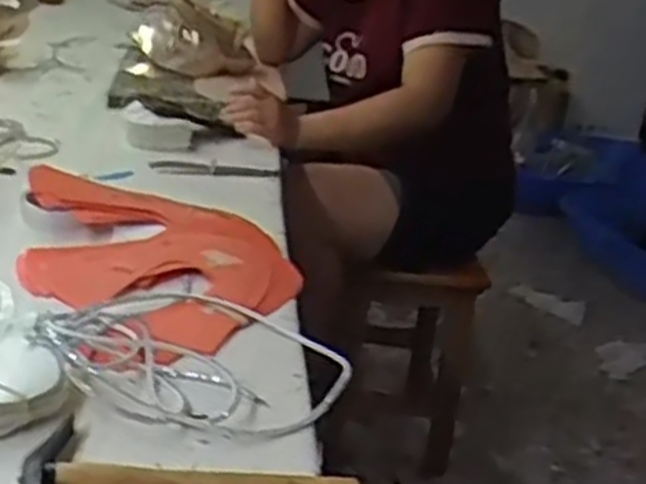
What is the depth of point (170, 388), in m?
0.79
